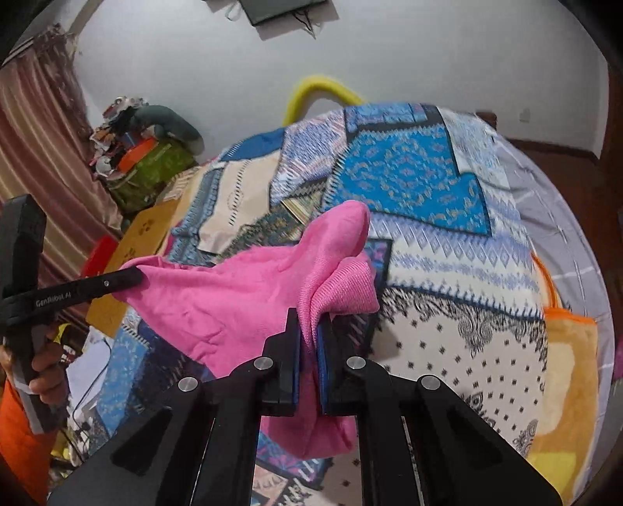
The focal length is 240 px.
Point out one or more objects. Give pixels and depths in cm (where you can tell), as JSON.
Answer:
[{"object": "pink garment", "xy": [241, 288]}, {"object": "bedspread", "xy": [409, 175], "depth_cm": 36.3}]

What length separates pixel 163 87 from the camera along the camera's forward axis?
3.551ft

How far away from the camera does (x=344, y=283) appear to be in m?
0.112

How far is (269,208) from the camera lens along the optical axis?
0.494m

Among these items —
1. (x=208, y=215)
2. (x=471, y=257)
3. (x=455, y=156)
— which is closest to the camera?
(x=471, y=257)

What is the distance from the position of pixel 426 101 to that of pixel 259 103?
946 mm

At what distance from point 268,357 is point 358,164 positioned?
1.345 ft

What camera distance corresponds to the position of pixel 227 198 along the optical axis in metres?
0.564

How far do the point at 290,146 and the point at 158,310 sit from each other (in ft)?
1.594

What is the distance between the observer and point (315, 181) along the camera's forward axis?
428 mm

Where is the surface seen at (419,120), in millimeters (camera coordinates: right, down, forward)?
(244, -292, 406)

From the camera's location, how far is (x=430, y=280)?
22.9 centimetres

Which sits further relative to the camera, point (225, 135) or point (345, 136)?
point (225, 135)

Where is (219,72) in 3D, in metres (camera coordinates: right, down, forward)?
(-0.492, -1.073, 1.025)

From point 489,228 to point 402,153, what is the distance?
8.92 inches

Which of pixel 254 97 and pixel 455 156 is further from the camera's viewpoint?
pixel 254 97

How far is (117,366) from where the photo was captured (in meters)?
0.333

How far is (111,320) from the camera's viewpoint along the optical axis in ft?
1.710
